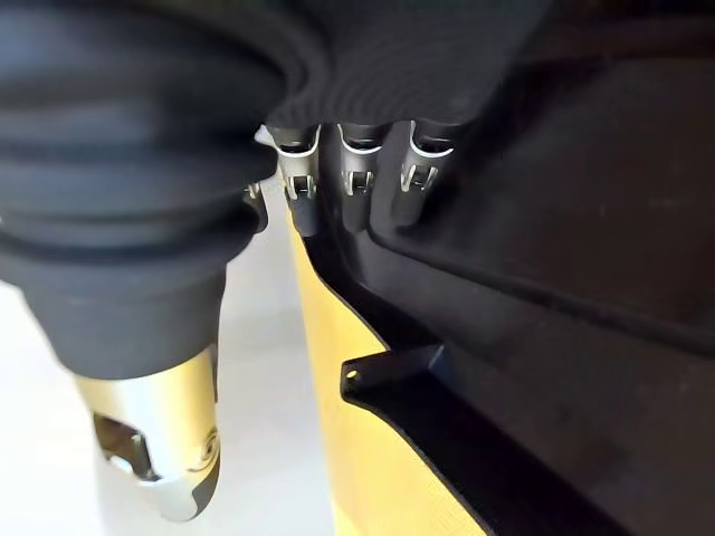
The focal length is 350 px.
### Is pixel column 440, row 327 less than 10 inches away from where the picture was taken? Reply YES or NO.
YES

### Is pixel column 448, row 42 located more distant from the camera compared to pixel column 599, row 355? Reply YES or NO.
NO

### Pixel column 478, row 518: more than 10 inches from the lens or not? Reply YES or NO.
NO

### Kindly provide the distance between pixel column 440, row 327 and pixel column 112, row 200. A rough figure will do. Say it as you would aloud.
five inches

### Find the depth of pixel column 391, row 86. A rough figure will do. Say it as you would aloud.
three inches

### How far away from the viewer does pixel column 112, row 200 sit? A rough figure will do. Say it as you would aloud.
two inches

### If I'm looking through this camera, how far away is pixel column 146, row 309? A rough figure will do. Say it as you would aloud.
three inches

